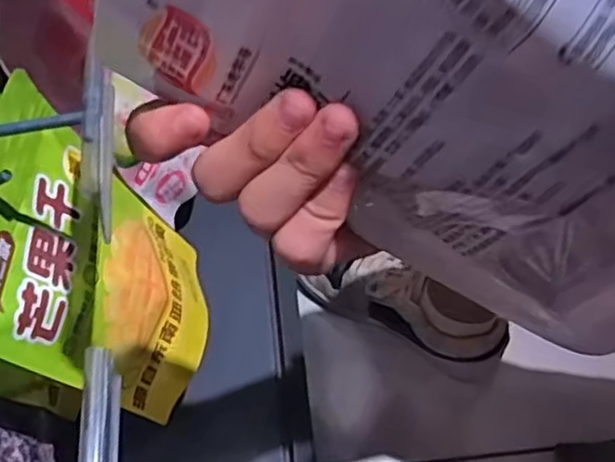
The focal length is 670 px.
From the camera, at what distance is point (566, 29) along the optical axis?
0.515 ft

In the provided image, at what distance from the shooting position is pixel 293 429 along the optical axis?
1.880 feet

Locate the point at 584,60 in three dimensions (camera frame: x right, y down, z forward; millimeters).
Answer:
(64, -39, 159)

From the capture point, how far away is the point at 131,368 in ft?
1.503

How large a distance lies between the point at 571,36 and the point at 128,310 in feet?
1.166

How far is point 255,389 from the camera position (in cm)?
58.0

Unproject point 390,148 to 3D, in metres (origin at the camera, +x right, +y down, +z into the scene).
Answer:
(0.025, -0.025, 0.203)

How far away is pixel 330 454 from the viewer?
73.0cm

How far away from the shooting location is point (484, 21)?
16.1 cm

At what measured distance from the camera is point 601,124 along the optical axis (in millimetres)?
172

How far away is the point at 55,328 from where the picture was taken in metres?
0.385

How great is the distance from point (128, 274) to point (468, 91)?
318 millimetres

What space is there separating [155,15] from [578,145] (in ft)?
0.407

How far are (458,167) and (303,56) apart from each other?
0.056 metres

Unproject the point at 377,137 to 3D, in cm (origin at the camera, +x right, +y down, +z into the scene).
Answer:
(2.1, -2.8, 20.3)

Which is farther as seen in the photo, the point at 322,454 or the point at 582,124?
the point at 322,454

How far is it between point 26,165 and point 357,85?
0.264 meters

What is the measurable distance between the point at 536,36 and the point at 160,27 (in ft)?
0.349

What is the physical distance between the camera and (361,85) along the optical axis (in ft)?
0.645
